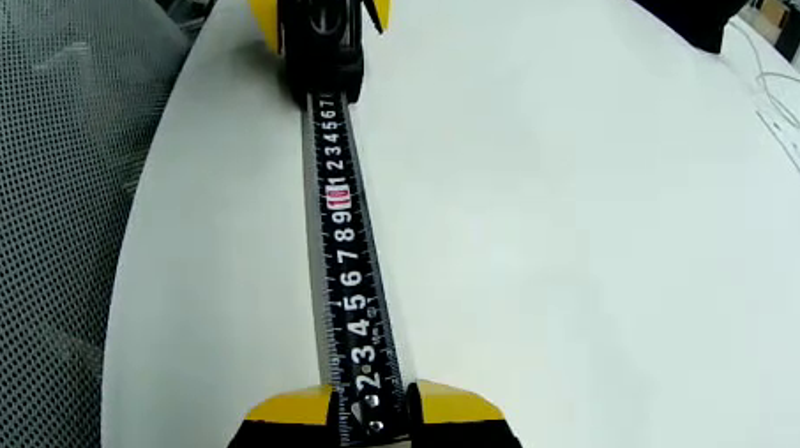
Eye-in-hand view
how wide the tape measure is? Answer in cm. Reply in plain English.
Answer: A gripper closing on the tape measure needs an opening of about 2.6 cm.
